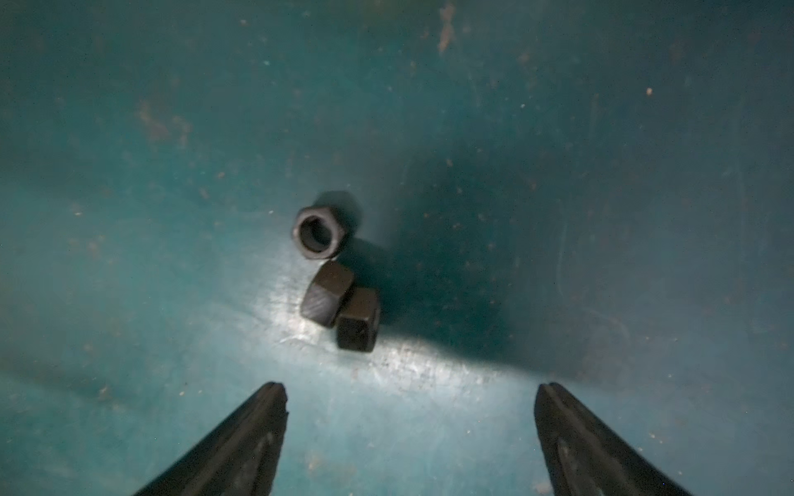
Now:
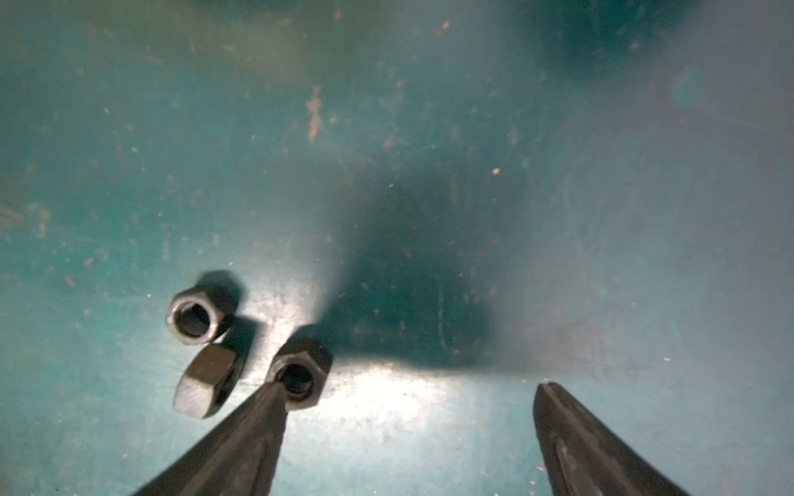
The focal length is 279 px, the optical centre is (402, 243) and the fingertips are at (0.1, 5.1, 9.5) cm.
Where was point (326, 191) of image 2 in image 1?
[450, 110]
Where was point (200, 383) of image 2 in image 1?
[327, 292]
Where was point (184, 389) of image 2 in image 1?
[311, 297]
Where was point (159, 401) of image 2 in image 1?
[274, 314]
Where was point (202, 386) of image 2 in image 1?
[329, 296]
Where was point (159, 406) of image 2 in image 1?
[273, 318]
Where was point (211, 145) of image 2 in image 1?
[338, 58]
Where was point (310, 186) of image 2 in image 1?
[435, 104]
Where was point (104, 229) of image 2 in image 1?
[235, 144]
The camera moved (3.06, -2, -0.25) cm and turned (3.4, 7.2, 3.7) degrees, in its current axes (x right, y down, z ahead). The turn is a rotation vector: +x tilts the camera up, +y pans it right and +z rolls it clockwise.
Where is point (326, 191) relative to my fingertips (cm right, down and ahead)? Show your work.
In image 1: (450, 110)
Lens distortion: small
Without the rotation = (450, 110) rotated by (-3.4, -7.2, -3.7) degrees = (406, 130)
Shift in x = 406 - 326 = 80 px
Pixels from centre = 406 - 402 = 4 px
Depth = (focal length * move right - pixels from centre * move ahead) / shift = (279 * 3.06 - 4 * (-0.25)) / 80 = (853.74 - (-1)) / 80 = 854.74 / 80 = 10.7 cm
Right of the camera = (x - centre x) * depth / focal length = (326 - 402) * 10.7 / 279 = -2.9 cm
Down from the camera = (y - centre y) * depth / focal length = (191 - 243) * 10.7 / 279 = -2.0 cm
Offset = (right, down, depth) - fingertips = (-2.9, -2.0, 10.7) - (0.1, 5.1, 9.5) = (-3.0, -7.1, 1.2) cm
Is that point where the fingertips would close? no
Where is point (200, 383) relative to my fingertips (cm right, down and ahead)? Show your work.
In image 1: (327, 292)
Lens distortion: small
Without the rotation = (327, 292) rotated by (-3.4, -7.2, -3.7) degrees = (291, 318)
Shift in x = 291 - 200 = 91 px
Pixels from centre = 291 - 402 = -111 px
Depth = (focal length * move right - pixels from centre * move ahead) / shift = (279 * 3.06 - (-111) * (-0.25)) / 91 = (853.74 - 27.75) / 91 = 825.99 / 91 = 9.1 cm
Right of the camera ~ -6.6 cm
Down from the camera ~ 4.3 cm
Offset = (right, down, depth) - fingertips = (-6.6, 4.3, 9.1) - (0.1, 5.1, 9.5) = (-6.7, -0.8, -0.4) cm
Is that point where the fingertips would close? no
